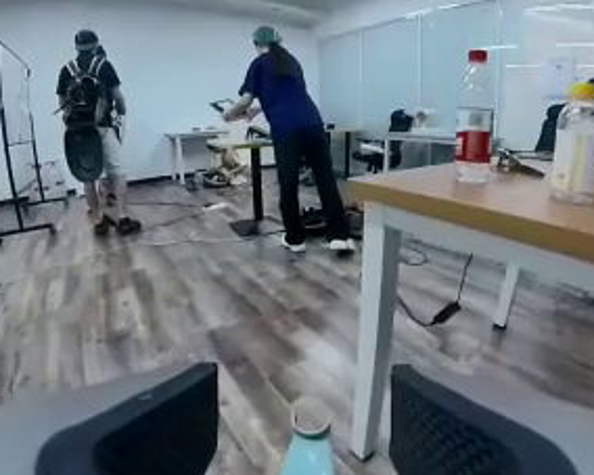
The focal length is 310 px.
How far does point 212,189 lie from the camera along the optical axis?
409.1cm

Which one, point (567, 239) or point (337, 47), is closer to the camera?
point (567, 239)

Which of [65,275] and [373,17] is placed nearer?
[65,275]

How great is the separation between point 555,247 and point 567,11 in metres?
3.812

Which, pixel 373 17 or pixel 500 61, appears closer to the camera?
pixel 500 61

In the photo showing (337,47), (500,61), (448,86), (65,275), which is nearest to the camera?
(65,275)

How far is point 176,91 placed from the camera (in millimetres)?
4277

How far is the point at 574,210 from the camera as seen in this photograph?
33.1cm

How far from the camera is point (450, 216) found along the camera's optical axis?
0.397 meters

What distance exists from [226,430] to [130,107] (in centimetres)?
450.4

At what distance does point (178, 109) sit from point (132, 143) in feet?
2.781

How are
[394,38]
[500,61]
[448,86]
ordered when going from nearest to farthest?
1. [500,61]
2. [448,86]
3. [394,38]

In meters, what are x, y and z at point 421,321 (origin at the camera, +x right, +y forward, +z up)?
(0.563, 1.369, -0.386)

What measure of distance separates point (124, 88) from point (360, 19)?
372.7cm

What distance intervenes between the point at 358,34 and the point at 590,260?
5.244m

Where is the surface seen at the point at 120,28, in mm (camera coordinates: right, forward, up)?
(-2518, 3577, 2902)

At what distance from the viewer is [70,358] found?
1109mm

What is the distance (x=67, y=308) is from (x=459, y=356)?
6.068 ft

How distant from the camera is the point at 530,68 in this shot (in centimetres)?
262.6

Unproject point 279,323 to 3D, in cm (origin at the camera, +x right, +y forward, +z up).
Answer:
(-8.0, 139.9, -38.5)

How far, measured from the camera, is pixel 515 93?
2.832m

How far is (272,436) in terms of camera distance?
0.862 metres

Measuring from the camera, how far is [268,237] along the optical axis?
94.33 inches
